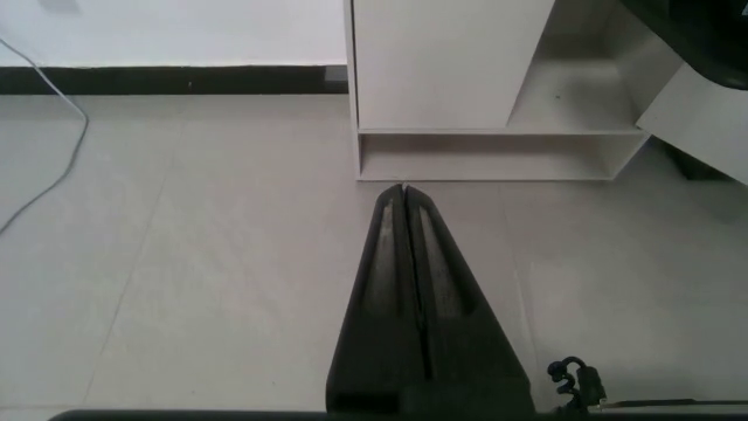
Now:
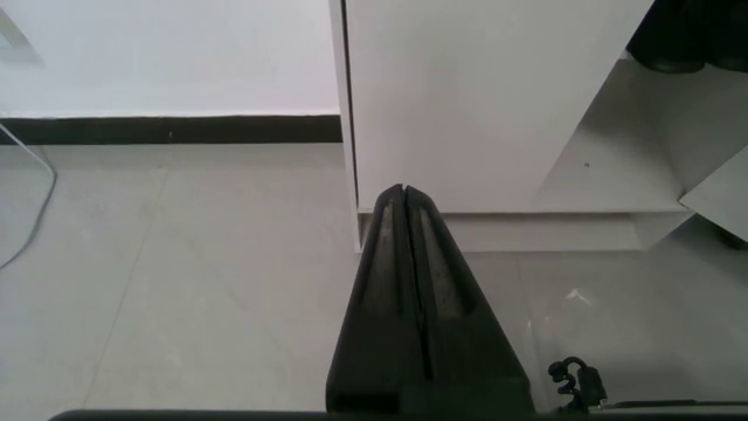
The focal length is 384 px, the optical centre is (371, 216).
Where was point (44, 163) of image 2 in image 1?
[78, 108]
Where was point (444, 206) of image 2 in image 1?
[432, 126]
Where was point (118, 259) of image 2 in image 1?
[147, 186]
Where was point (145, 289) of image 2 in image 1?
[171, 210]
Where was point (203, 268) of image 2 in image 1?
[222, 193]
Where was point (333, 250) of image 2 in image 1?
[336, 179]
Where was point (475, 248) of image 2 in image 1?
[459, 177]
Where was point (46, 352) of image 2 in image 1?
[88, 258]
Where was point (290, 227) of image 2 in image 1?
[298, 161]
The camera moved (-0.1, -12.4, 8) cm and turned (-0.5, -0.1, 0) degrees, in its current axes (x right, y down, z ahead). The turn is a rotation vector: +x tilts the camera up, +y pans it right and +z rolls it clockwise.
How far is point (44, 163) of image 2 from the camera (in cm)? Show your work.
In image 1: (78, 108)
Lens distortion: small
With the camera's turn undone = (78, 108) rotated by (0.5, 0.1, 0) degrees = (78, 105)
Shift in y = 105 − 163 = -58 px
Pixels from centre = 105 − 216 = -111 px
Depth = (focal length × move down − pixels from centre × move ahead) ÷ shift = (384 × (-12.4) − (-111) × 8) ÷ (-58) = (-4761.6 − (-888)) ÷ (-58) = -3873.6 ÷ (-58) = 66.8 cm
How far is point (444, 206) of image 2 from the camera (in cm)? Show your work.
In image 1: (432, 126)
Lens distortion: small
With the camera's turn undone = (432, 126) rotated by (0.5, 0.1, 0) degrees = (433, 122)
Shift in y = 122 − 206 = -84 px
Pixels from centre = 122 − 216 = -94 px
Depth = (focal length × move down − pixels from centre × move ahead) ÷ shift = (384 × (-12.4) − (-94) × 8) ÷ (-84) = (-4761.6 − (-752)) ÷ (-84) = -4009.6 ÷ (-84) = 47.7 cm
